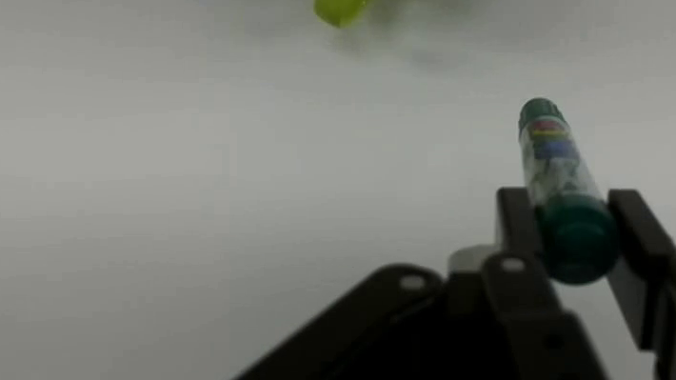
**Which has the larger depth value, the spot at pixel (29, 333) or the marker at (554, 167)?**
the spot at pixel (29, 333)

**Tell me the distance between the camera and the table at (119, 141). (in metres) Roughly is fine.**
approx. 0.48 m

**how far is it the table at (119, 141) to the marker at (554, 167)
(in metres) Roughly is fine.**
approx. 0.36 m

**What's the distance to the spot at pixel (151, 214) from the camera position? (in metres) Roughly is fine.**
approx. 0.49 m

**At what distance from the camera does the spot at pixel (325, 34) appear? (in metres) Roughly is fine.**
approx. 0.43 m

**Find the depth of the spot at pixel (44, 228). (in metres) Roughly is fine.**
approx. 0.50 m

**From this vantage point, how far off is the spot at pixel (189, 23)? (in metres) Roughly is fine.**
approx. 0.45 m

